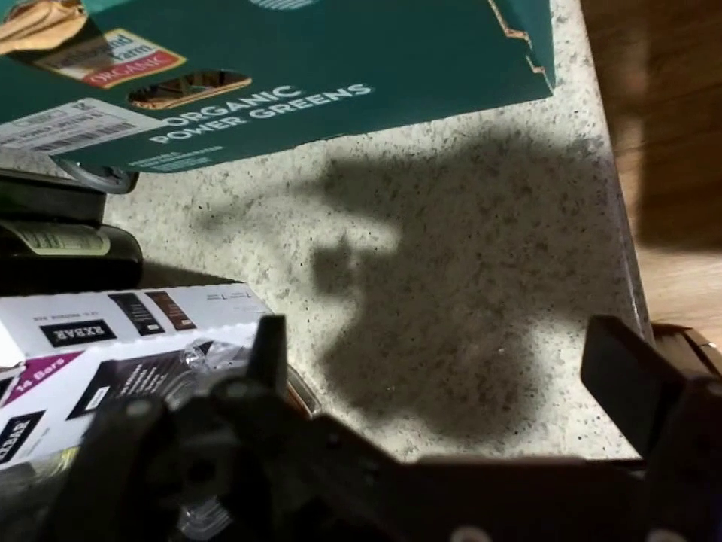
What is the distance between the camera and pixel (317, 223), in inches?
21.0 in
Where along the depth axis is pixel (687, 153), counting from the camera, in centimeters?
113.7 cm
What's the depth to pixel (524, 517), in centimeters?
8.5 cm
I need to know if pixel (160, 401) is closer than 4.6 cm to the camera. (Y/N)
N
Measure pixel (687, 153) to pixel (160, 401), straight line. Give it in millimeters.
1263 mm
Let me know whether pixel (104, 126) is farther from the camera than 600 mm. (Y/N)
N
